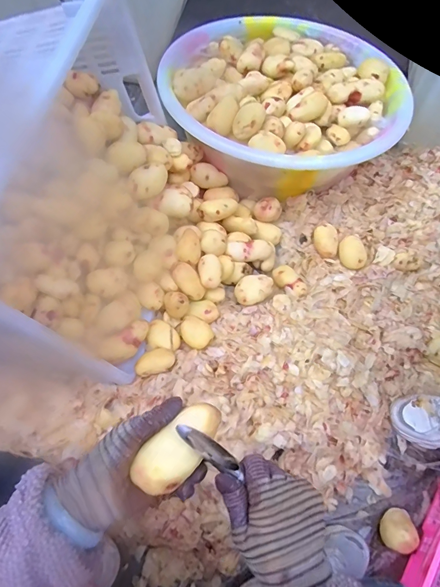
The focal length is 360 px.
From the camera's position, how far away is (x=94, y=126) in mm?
784

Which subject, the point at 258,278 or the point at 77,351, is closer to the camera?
the point at 77,351

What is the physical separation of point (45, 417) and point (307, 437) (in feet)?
1.58

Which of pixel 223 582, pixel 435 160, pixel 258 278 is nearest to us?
pixel 223 582

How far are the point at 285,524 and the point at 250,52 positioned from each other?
3.748 feet

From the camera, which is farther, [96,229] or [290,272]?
[290,272]

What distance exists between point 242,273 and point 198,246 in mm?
132

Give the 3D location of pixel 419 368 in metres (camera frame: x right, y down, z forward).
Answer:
(0.444, 0.167, 0.800)

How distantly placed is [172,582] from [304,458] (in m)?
0.30

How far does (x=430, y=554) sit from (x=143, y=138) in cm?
99.8

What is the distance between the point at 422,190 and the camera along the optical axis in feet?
3.04

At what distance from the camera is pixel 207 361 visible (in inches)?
27.99

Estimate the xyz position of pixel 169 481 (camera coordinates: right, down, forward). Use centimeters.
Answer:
(-4.5, 16.6, 31.8)

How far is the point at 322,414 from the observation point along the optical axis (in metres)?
0.65

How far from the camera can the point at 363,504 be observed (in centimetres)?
67.8

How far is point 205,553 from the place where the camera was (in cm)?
61.1

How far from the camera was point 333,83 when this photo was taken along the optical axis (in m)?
0.98

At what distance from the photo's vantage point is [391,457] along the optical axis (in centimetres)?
71.8

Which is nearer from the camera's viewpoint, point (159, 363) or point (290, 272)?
point (159, 363)

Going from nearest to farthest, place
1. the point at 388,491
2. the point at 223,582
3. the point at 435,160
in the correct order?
the point at 223,582 → the point at 388,491 → the point at 435,160

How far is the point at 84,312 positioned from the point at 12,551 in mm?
509

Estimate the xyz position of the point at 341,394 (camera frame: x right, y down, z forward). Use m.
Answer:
(0.232, 0.192, 0.687)

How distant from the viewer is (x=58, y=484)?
0.32 metres
